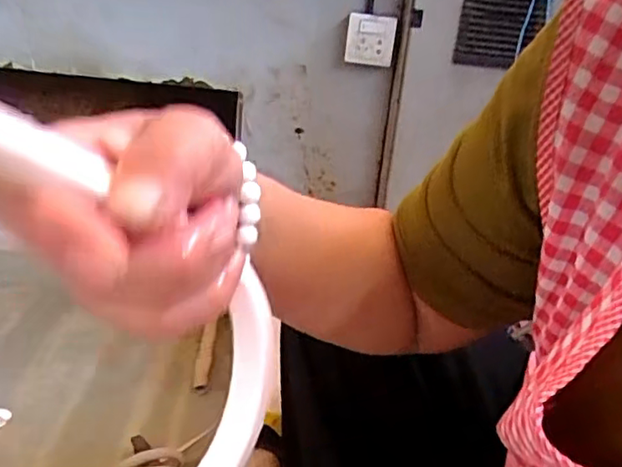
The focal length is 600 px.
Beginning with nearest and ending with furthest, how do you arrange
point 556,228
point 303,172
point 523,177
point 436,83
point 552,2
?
point 556,228 < point 523,177 < point 552,2 < point 436,83 < point 303,172

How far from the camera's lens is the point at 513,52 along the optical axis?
3.468ft

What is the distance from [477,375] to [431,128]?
797 millimetres

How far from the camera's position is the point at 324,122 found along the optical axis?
1240 mm

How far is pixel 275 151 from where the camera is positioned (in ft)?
4.081

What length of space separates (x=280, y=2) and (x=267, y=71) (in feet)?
0.459

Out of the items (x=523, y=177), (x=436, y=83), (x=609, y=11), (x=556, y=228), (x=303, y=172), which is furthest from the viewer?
(x=303, y=172)

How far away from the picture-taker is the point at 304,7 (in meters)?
1.245

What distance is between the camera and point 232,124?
1389mm

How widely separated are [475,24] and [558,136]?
87.1 centimetres

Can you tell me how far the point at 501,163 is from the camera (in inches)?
11.47

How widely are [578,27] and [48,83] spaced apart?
120.9 centimetres

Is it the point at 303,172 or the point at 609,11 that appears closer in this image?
the point at 609,11

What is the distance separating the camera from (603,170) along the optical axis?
231 millimetres

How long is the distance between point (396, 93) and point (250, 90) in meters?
0.284

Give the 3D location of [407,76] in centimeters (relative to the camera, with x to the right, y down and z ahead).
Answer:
(18.1, -29.3, 112.6)

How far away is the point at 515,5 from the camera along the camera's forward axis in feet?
3.364

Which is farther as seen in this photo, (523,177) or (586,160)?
(523,177)

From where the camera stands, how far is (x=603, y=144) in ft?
0.749

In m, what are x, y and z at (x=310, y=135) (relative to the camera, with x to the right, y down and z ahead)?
(-0.001, -0.201, 1.247)

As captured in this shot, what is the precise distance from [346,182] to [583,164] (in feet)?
3.415

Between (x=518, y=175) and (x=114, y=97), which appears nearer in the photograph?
(x=518, y=175)

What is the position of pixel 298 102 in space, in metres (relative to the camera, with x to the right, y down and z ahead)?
(-0.025, -0.264, 1.221)
